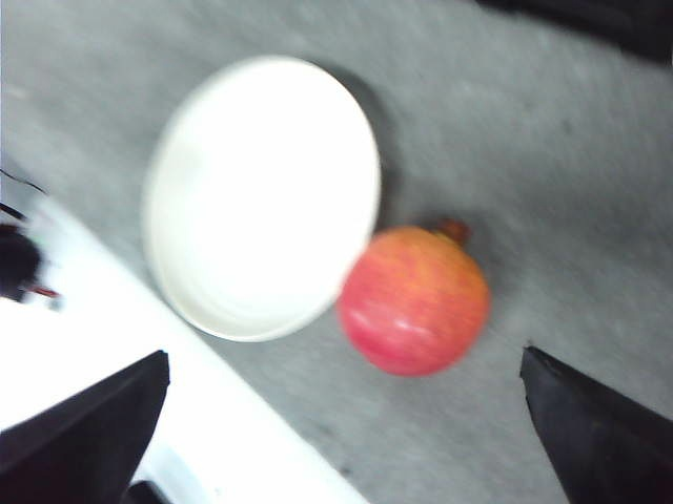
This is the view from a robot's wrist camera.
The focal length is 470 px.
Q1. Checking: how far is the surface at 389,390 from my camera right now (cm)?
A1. 30.2

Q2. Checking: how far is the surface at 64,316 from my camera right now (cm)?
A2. 46.1

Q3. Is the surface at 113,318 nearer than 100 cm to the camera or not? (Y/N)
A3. Y

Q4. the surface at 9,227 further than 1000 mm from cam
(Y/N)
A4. N

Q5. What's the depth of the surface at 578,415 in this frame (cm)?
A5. 9.1

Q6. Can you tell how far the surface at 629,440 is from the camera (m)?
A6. 0.077

